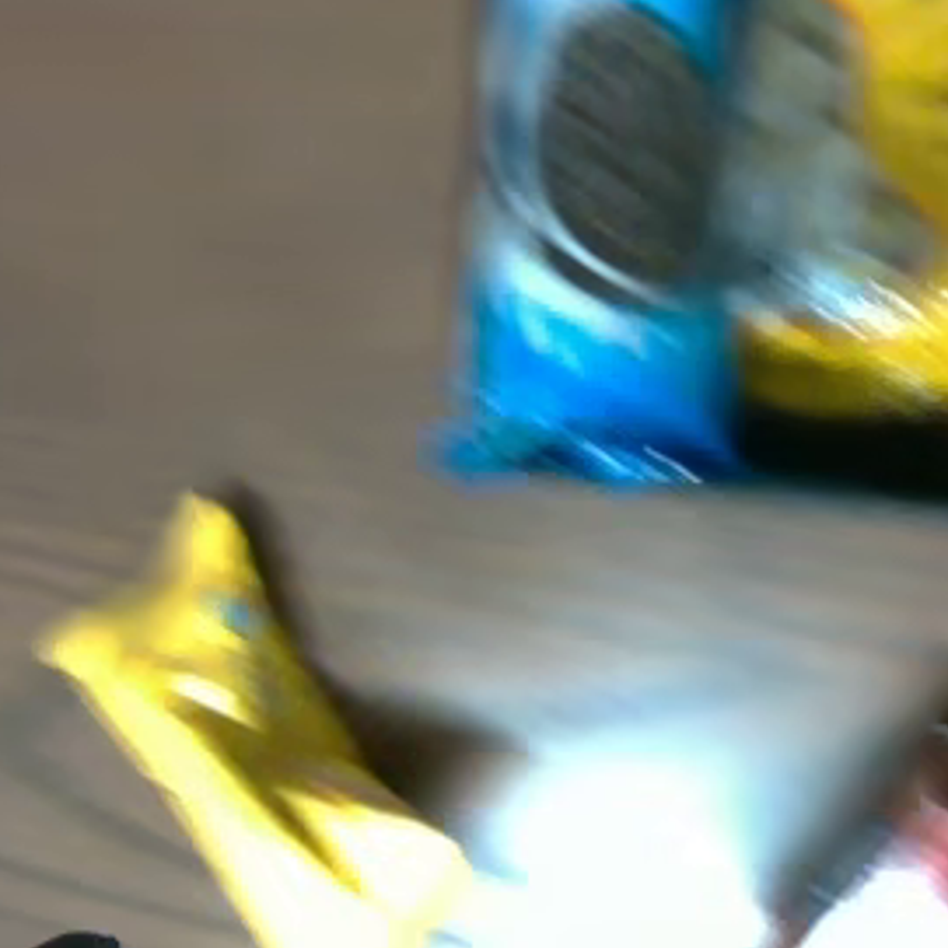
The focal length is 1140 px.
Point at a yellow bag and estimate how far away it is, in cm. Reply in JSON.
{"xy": [907, 313], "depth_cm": 21.5}
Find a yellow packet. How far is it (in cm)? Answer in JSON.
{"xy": [341, 876], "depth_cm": 26.8}
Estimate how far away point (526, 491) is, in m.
0.281
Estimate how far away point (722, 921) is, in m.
0.290
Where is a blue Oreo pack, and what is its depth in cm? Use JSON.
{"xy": [596, 358], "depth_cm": 18.7}
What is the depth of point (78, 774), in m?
0.305
